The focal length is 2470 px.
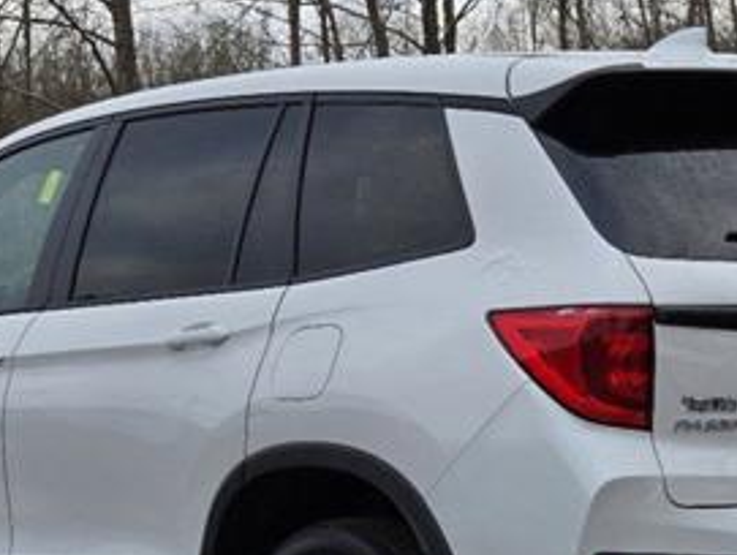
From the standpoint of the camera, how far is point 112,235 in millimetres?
6468

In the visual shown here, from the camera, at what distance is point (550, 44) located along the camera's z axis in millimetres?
28021

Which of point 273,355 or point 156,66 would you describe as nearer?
point 273,355

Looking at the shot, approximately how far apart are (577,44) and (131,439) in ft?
63.8

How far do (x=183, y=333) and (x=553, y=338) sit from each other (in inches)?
49.3

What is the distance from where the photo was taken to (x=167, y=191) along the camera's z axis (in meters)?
6.38

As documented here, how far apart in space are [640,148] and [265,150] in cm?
113

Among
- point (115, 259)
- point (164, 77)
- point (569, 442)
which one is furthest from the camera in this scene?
point (164, 77)

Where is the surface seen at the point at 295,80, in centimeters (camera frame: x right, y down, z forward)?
(-18, -49, 617)

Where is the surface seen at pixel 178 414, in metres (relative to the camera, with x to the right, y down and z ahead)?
(-0.45, 0.33, 5.91)

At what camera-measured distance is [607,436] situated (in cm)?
495

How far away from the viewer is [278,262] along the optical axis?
19.3 feet

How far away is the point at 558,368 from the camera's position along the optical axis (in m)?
5.00

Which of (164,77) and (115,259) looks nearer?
(115,259)

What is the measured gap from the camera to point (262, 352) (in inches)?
226

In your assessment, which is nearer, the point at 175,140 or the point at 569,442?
the point at 569,442

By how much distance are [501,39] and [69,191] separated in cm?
2319

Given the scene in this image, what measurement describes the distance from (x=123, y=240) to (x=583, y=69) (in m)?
1.55

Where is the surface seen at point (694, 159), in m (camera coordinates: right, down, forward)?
(0.71, -0.26, 5.37)

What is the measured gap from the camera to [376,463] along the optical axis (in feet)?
17.5

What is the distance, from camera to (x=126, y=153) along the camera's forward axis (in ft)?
21.6

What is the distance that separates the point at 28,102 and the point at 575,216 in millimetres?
14300

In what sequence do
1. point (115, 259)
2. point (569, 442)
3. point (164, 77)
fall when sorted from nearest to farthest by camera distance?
point (569, 442)
point (115, 259)
point (164, 77)
